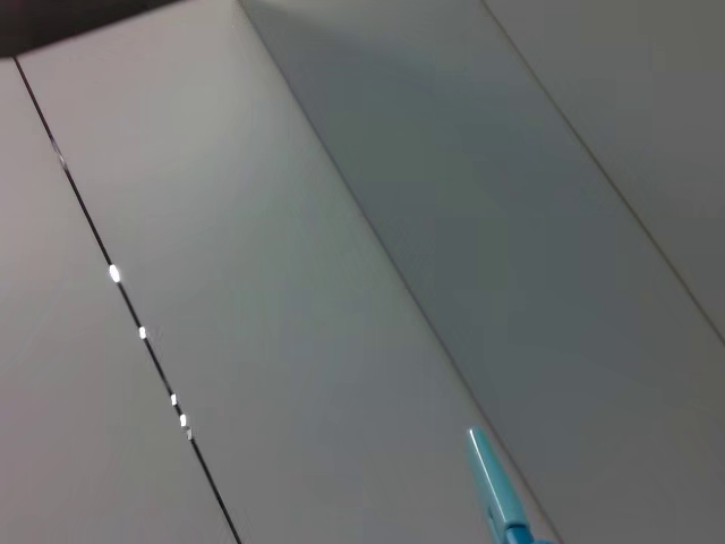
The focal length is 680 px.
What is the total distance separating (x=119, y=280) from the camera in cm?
90.6

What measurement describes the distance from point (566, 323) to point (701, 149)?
24.6 cm

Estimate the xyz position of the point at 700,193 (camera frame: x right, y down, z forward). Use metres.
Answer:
(0.248, -0.060, 0.519)

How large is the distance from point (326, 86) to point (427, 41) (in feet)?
0.84

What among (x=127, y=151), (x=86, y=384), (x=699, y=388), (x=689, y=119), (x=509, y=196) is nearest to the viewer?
(x=689, y=119)

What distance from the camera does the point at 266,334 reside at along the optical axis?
0.91 meters

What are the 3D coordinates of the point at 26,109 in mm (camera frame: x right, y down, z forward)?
(-481, -230, 971)

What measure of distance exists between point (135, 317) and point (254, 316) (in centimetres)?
15.1

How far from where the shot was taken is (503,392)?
858mm

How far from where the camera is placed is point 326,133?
3.304 ft

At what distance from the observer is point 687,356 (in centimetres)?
58.6

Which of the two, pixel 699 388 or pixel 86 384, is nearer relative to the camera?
pixel 699 388

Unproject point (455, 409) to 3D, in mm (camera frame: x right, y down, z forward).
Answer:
(115, 182, 915)

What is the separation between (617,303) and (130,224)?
2.091 ft

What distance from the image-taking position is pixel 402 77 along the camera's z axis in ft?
2.59

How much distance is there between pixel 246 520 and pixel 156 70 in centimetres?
65.2

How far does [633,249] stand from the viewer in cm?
59.3

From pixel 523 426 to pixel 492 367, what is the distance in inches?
3.15

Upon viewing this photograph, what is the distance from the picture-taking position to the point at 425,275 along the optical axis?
913 millimetres

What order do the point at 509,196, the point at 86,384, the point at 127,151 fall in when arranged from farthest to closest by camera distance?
the point at 127,151, the point at 86,384, the point at 509,196

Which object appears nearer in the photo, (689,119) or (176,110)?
(689,119)

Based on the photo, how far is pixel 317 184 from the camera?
100.3cm

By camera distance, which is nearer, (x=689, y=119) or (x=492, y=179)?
(x=689, y=119)
